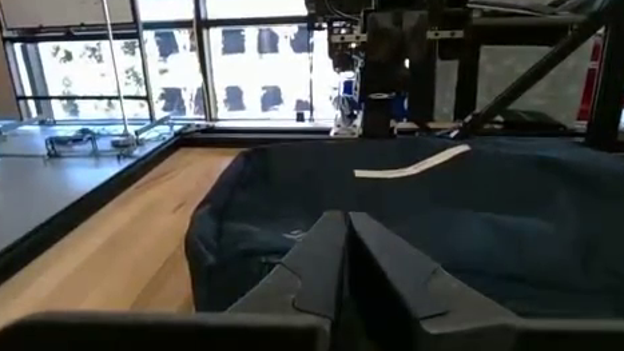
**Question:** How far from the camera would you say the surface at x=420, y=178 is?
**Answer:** I'd estimate 16.2 inches.

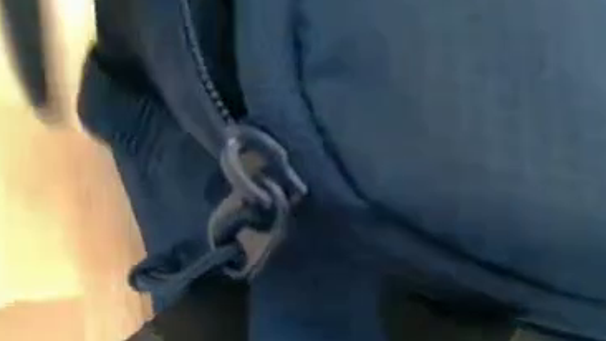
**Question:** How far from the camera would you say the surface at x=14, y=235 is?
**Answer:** I'd estimate 6.1 inches.

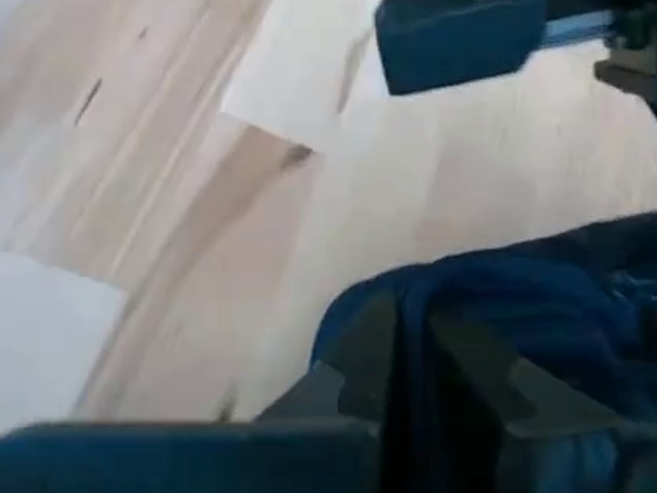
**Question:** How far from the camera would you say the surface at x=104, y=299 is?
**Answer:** I'd estimate 6.5 inches.

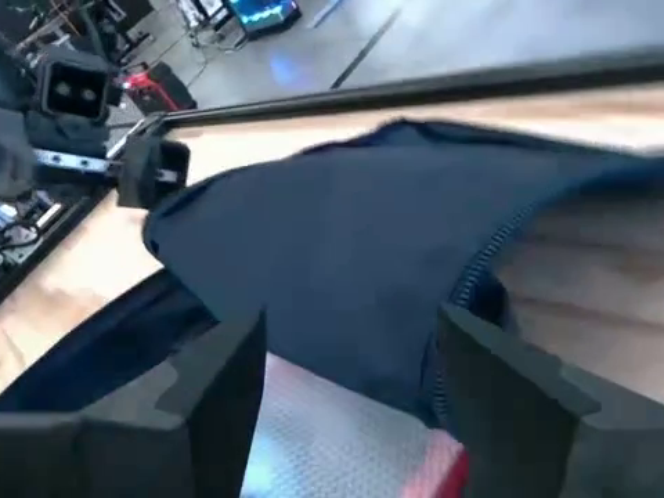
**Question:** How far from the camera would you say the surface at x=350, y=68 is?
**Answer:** I'd estimate 92.9 inches.

